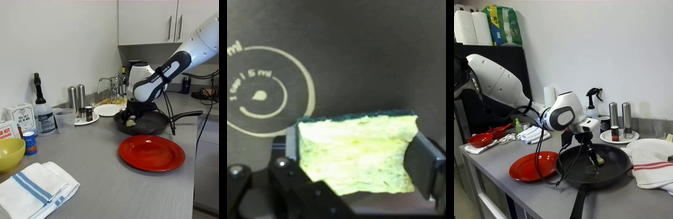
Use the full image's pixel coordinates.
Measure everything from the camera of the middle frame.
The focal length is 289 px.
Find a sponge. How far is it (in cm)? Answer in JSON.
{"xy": [357, 151], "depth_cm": 15.4}
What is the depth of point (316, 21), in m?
0.132
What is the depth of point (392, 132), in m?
0.149
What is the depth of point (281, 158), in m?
0.124
